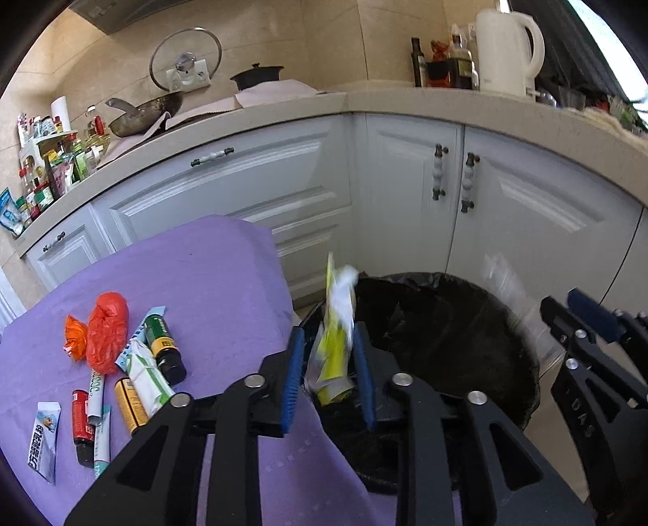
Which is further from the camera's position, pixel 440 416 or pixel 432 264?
pixel 432 264

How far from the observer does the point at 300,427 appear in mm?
122

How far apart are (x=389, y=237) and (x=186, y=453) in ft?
2.445

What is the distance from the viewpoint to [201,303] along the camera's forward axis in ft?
0.715

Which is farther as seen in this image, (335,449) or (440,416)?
(335,449)

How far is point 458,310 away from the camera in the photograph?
0.306m

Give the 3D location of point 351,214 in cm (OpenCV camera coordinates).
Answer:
(8.3, -20.0, 84.3)

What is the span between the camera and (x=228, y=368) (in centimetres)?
15.9

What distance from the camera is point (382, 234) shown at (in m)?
0.772

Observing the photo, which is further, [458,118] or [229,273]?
[458,118]

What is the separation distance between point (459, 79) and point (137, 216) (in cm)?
103.2

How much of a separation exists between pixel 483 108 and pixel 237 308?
1.414 ft

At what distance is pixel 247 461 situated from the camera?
0.045 meters

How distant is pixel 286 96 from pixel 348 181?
1.112 feet

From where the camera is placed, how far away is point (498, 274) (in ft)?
1.305

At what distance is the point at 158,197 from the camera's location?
0.539m

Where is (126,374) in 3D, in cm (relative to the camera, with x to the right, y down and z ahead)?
(-17.5, 8.9, 14.9)

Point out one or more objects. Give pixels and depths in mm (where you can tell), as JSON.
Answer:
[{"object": "purple-covered table", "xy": [195, 283], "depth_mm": 244}, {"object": "red bag", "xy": [107, 332]}, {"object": "white kettle", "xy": [506, 53]}, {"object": "black bag", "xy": [446, 324], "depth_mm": 320}, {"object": "orange wrapper", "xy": [76, 338]}, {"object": "wok", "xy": [146, 113], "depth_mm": 509}]
